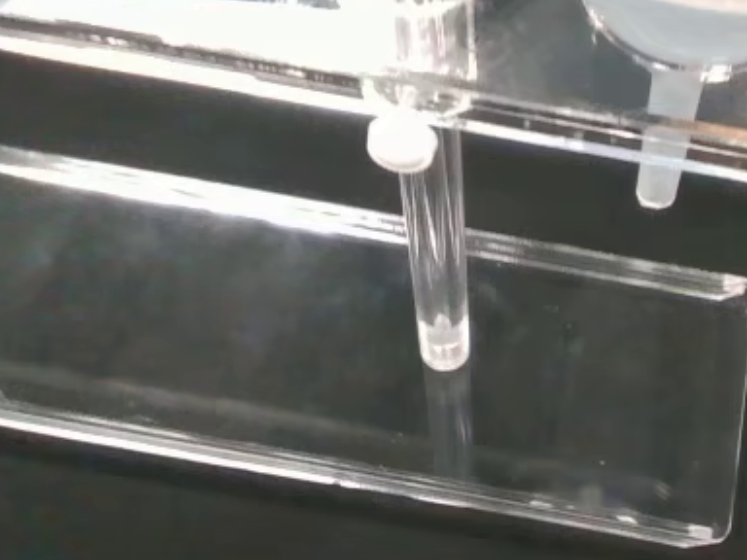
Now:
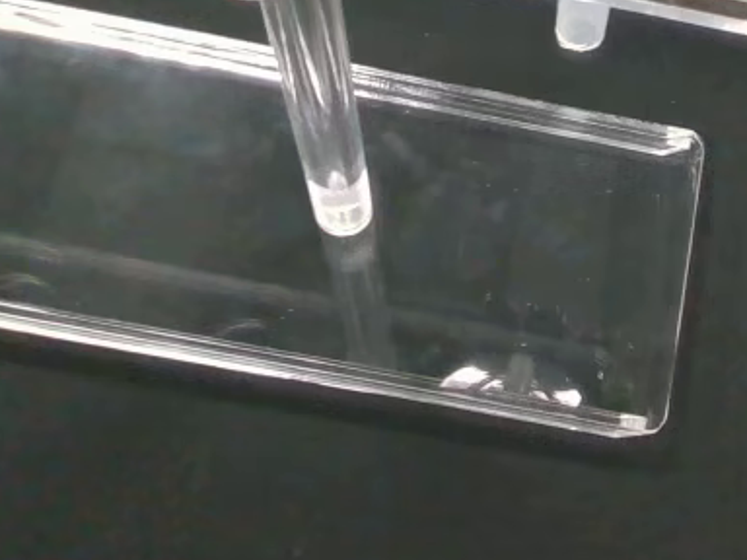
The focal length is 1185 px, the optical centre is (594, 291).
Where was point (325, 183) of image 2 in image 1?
[433, 324]
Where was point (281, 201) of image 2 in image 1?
[389, 343]
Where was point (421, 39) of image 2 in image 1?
[508, 204]
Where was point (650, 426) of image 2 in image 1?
[716, 536]
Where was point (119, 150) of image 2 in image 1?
[255, 301]
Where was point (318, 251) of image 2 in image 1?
[420, 386]
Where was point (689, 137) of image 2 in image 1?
[743, 283]
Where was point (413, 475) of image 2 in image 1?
out of view
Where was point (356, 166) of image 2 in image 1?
[460, 310]
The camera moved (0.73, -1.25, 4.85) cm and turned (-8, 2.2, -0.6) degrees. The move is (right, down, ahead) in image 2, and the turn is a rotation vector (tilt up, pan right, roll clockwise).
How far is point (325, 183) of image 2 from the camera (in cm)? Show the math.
In image 1: (433, 324)
Lens distortion: small
Corrected for the turn = (433, 324) rotated by (8, -2.2, 0.6) degrees = (386, 156)
Shift in x = 386 − 325 = 61 px
Pixels from centre = 386 − 594 = -208 px
Depth = (focal length × move right − pixels from centre × move ahead) ÷ shift = (1185 × 0.73 − (-208) × 4.85) ÷ 61 = (865.05 − (-1008.8)) ÷ 61 = 1873.85 ÷ 61 = 30.7 cm
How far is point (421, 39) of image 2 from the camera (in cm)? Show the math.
In image 1: (508, 204)
Lens distortion: small
Corrected for the turn = (508, 204) rotated by (8, -2.2, 0.6) degrees = (462, 33)
Shift in x = 462 − 421 = 41 px
Pixels from centre = 462 − 594 = -132 px
Depth = (focal length × move right − pixels from centre × move ahead) ÷ shift = (1185 × 0.73 − (-132) × 4.85) ÷ 41 = (865.05 − (-640.2)) ÷ 41 = 1505.25 ÷ 41 = 36.7 cm
